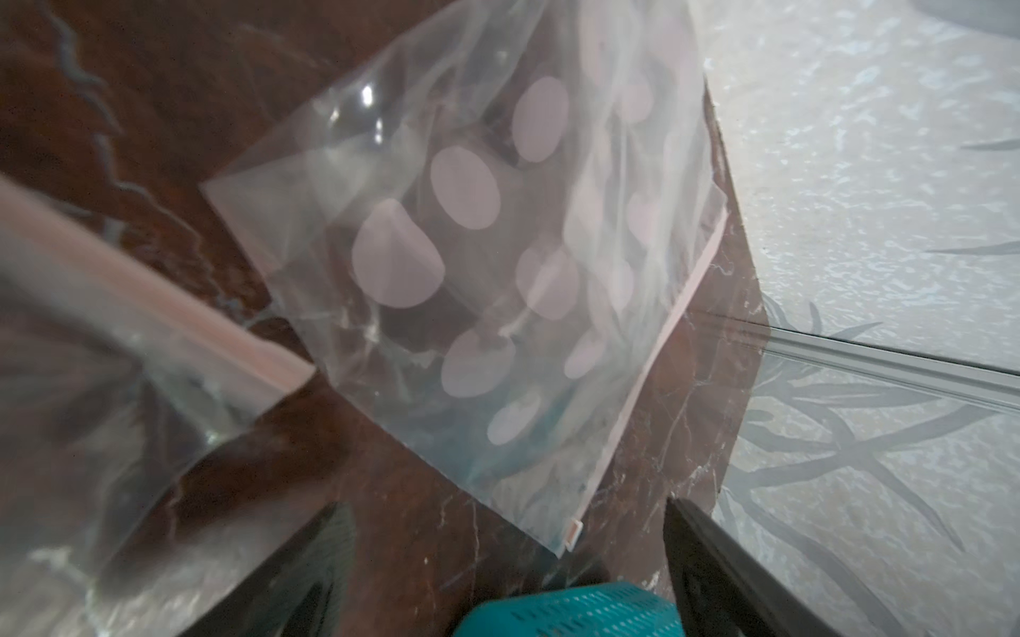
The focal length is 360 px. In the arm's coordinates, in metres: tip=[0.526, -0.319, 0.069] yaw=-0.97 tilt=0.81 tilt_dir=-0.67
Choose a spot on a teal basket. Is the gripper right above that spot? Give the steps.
Teal basket: pixel (614, 609)
Going straight down, the gripper lands at: (417, 446)
Error right in the picture ~ 0.095 m
Error up in the picture ~ -0.125 m
Picture right, in the arm's axes = (cos(yaw), sin(yaw)) = (cos(-0.97), sin(-0.97)) = (0.565, -0.825)
Picture up, in the arm's axes = (-sin(yaw), cos(yaw)) = (0.825, 0.565)
Move = error right * picture right + error up * picture up = 0.095 * (0.565, -0.825) + (-0.125) * (0.825, 0.565) = (-0.049, -0.149) m
Target = tip + move = (0.526, -0.319) + (-0.049, -0.149) = (0.477, -0.468) m
Distance to move = sqrt((-0.049)**2 + (-0.149)**2) = 0.157 m
Lined up (within 0.02 m)? 0.157 >= 0.02, so no
